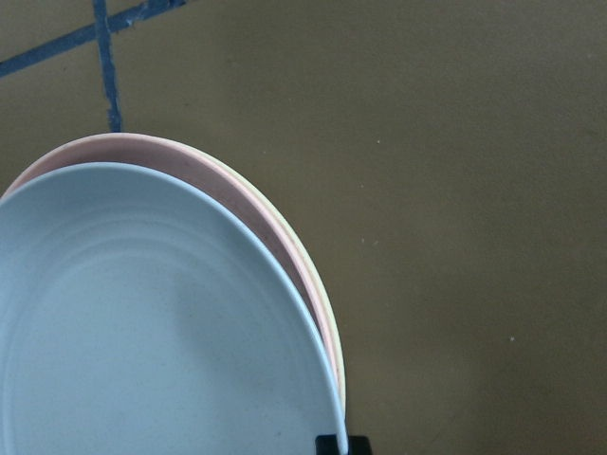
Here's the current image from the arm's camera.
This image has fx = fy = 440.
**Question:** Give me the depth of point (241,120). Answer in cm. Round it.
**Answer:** 22 centimeters

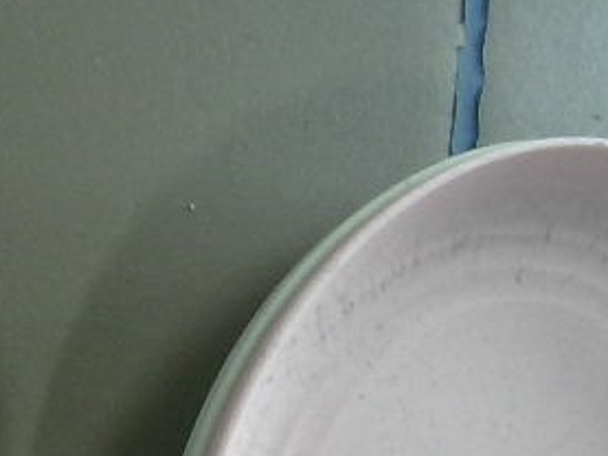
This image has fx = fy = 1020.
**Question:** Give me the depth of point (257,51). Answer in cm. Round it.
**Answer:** 25 centimeters

